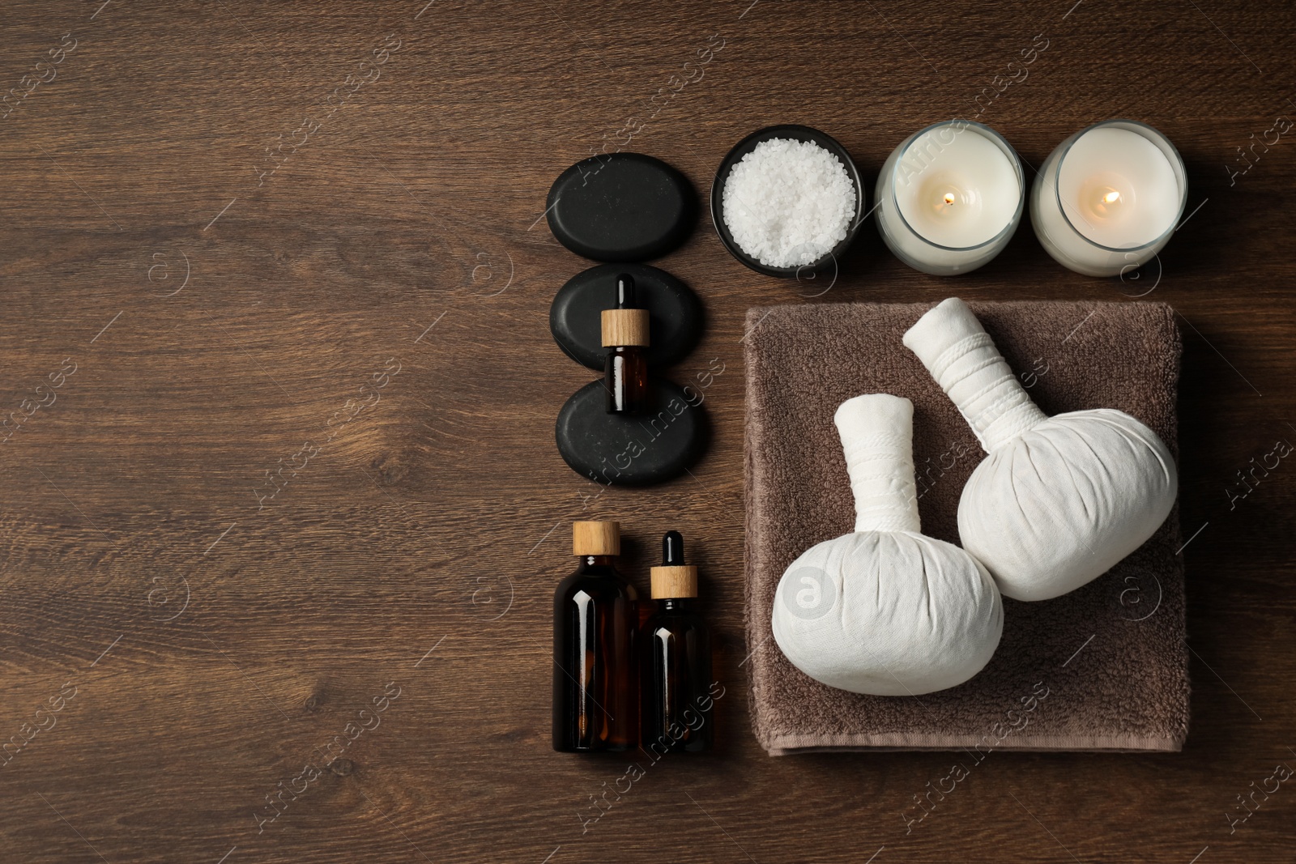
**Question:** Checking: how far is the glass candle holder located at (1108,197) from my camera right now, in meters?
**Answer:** It's 0.536m away.

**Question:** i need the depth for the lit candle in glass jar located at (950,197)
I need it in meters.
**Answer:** 0.537m.

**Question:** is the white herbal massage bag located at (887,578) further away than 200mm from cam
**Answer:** yes

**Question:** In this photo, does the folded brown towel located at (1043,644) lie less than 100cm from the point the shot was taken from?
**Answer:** yes

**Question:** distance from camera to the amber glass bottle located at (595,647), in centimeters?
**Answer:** It's roughly 52.6cm from the lens.

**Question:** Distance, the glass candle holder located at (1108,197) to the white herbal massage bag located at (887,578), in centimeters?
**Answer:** My estimate is 24.1cm.

